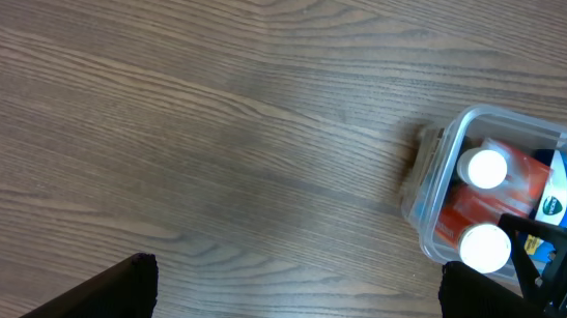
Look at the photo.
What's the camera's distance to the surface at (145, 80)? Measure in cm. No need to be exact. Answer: 36 cm
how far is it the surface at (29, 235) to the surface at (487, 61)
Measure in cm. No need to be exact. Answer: 53 cm
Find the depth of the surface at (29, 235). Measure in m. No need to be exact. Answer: 0.38 m
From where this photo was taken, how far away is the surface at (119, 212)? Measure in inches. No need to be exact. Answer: 15 in
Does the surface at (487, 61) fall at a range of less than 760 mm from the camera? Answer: yes
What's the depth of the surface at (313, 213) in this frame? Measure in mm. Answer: 368 mm
